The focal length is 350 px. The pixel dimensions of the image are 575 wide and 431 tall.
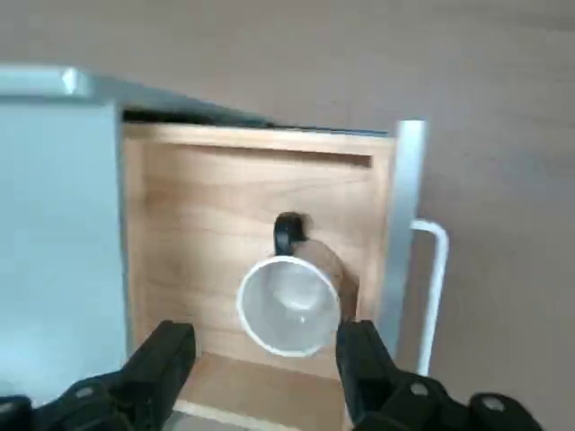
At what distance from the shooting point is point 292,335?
1.117ft

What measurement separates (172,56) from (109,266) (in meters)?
0.427

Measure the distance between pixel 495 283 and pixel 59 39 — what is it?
2.717 feet

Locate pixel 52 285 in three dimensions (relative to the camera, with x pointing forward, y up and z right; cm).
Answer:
(28.7, -5.5, -19.8)

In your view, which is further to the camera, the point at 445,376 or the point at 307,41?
the point at 445,376

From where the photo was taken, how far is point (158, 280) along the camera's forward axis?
0.436 metres

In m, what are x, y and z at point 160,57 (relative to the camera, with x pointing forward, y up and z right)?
(0.571, 0.267, -0.215)

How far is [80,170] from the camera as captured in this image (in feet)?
0.846

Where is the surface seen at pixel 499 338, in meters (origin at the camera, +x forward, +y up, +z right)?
(0.526, -0.183, 0.319)

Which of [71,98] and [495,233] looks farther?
[495,233]

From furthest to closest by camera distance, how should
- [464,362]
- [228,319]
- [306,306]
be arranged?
[464,362], [228,319], [306,306]

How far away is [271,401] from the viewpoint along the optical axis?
367mm

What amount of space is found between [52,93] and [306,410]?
0.357 m

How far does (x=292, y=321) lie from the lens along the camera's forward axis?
1.191ft

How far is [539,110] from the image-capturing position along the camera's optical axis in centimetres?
45.7

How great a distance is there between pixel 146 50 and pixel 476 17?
19.66 inches

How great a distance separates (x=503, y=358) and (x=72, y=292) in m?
0.585

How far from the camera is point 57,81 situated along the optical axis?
0.707ft

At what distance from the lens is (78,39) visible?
1.969 feet

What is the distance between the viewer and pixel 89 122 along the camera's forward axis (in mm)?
248

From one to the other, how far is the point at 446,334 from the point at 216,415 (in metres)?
0.377

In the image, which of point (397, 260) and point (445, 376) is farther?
point (445, 376)

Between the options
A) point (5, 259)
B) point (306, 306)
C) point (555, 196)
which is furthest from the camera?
point (555, 196)
